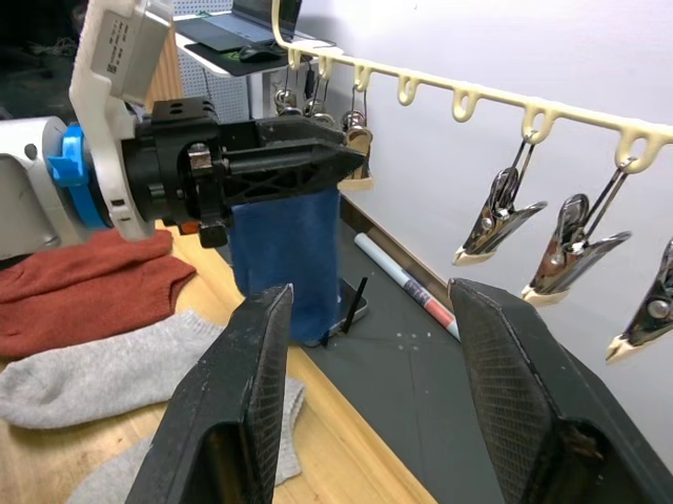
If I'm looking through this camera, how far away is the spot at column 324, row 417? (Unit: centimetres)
about 35.8 cm
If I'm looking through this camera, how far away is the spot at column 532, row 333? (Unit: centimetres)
about 7.2 cm
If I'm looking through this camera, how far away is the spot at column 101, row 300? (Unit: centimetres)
about 41.9 cm
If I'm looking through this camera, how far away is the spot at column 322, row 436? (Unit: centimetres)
about 34.6 cm
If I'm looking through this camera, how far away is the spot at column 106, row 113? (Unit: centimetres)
about 16.8 cm
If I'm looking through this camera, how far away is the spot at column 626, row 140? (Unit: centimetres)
about 17.1 cm
